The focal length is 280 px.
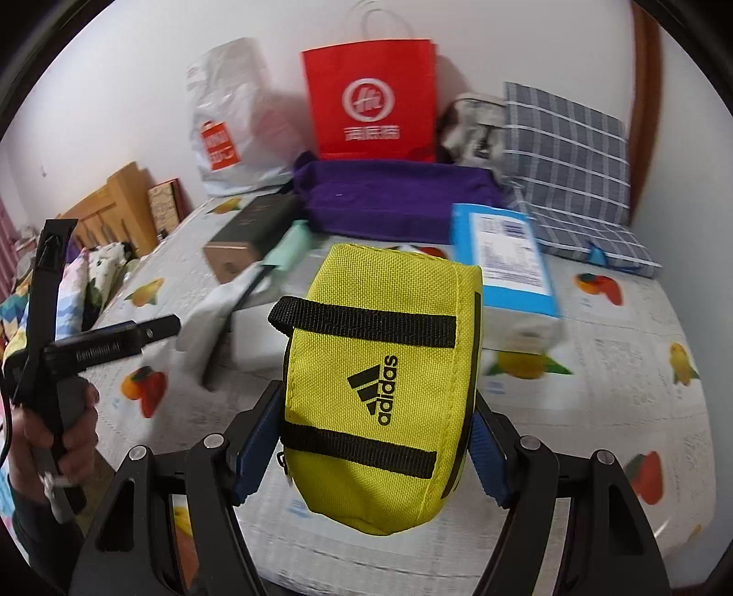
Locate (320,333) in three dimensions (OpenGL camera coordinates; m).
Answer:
(-0.018, -0.008, -0.098)

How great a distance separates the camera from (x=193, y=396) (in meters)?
0.217

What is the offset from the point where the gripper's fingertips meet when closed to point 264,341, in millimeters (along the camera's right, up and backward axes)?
(-88, 12, -86)

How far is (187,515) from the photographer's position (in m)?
0.142

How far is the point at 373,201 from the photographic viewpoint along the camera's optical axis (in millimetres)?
420

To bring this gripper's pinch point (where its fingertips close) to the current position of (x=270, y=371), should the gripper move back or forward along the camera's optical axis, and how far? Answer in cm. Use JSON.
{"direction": "forward", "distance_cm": 10.3}

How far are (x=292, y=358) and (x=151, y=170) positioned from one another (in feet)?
3.462

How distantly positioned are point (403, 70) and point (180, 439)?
575 millimetres

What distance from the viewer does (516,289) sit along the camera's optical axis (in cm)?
20.1

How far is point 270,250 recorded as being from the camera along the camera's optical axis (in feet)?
0.951

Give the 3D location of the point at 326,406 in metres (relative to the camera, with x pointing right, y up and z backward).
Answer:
(-0.016, -0.033, -0.094)

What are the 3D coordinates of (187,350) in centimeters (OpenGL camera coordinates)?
(-17.6, -3.6, -22.6)

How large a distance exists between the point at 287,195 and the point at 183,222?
0.314 meters

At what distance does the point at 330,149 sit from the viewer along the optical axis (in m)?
0.479

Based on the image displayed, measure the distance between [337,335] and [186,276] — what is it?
360mm

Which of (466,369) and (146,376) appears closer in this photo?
(466,369)

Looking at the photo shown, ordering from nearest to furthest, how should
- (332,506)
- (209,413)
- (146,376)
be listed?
(332,506)
(209,413)
(146,376)

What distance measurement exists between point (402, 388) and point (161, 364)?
28.3cm

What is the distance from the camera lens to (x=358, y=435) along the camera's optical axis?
0.296 feet

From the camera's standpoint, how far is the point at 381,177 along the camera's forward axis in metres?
0.473

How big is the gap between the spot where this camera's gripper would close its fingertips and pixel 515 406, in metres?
0.135

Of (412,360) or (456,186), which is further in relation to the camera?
(456,186)

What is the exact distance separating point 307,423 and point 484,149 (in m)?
0.503

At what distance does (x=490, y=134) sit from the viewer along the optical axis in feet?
1.277

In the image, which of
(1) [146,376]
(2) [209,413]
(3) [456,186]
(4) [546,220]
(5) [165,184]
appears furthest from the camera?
(5) [165,184]

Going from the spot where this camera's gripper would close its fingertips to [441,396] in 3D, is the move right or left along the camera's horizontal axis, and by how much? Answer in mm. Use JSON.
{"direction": "right", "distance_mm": 22}
